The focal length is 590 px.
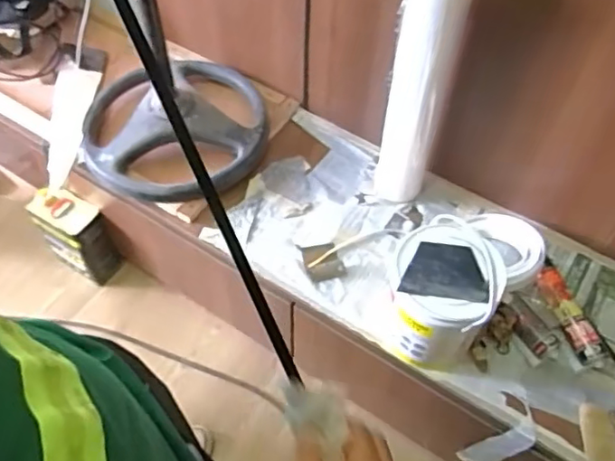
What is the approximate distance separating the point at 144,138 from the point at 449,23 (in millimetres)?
648

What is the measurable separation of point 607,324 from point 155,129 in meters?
0.95

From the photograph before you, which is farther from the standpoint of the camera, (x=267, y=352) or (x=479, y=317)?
(x=267, y=352)

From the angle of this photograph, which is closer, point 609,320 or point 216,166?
point 609,320

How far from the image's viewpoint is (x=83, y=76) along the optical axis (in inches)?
55.70

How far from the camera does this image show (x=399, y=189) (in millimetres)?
1237

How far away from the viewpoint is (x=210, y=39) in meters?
1.33

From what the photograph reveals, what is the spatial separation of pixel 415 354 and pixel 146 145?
0.68 m

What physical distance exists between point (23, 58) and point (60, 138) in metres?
0.26

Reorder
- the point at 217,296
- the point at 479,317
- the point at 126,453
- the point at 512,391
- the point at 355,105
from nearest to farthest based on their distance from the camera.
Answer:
1. the point at 126,453
2. the point at 479,317
3. the point at 512,391
4. the point at 355,105
5. the point at 217,296

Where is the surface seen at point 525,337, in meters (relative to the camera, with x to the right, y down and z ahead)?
(0.380, 0.187, 1.030)

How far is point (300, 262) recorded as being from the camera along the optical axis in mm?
1140

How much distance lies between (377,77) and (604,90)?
396 mm

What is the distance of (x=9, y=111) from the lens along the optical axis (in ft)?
4.41

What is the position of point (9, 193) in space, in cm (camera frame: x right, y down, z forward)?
(-86.1, -10.6, 170.5)

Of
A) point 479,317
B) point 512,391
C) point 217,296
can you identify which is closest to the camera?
point 479,317

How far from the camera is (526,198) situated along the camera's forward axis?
1235 millimetres

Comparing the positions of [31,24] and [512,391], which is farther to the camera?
[31,24]

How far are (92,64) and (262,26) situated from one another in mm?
473

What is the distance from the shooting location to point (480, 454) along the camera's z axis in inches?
43.11

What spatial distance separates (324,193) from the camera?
1.24 m

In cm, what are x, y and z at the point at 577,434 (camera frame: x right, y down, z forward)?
(43.8, 33.1, 95.7)

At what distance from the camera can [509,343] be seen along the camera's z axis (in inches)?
40.33
